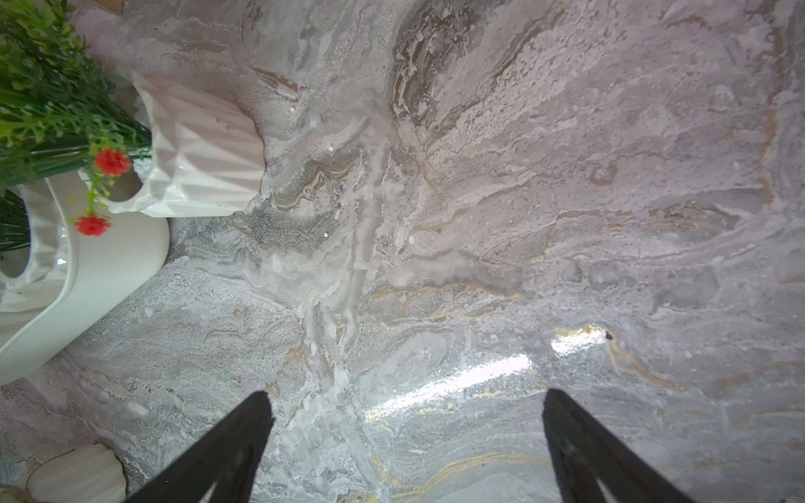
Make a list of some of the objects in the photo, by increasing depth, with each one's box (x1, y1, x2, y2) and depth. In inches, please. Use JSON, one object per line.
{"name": "red flower", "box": [74, 215, 111, 236], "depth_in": 4.4}
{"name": "red flower", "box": [95, 149, 131, 176], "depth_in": 4.4}
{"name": "white oval planter", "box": [104, 72, 265, 217], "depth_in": 7.5}

